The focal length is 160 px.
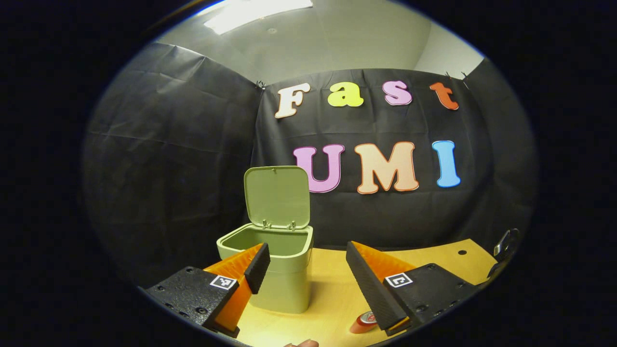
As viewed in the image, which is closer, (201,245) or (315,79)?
(201,245)

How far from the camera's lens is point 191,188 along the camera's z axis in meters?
0.57

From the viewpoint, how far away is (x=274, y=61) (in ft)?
3.63

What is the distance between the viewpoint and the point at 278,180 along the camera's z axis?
15.79 inches

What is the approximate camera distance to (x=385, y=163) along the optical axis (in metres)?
0.73

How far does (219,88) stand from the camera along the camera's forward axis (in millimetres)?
654

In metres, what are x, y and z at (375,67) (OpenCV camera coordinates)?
(0.485, -0.886, 0.763)

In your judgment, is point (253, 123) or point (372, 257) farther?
point (253, 123)

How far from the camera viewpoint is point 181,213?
501 mm

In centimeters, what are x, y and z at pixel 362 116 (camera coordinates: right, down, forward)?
(31.1, -37.9, 78.0)

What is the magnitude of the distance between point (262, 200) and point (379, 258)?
37.0 centimetres

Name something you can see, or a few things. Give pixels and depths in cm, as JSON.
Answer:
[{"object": "pale green bin", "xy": [285, 269], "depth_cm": 22.4}]

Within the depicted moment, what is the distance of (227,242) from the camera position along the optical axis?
11.55 inches

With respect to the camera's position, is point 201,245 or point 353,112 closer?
point 201,245

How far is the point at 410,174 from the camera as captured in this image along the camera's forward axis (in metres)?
0.67

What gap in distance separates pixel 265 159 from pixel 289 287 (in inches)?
36.38

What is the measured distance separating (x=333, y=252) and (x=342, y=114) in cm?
84.6

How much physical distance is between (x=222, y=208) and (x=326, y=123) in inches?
32.69
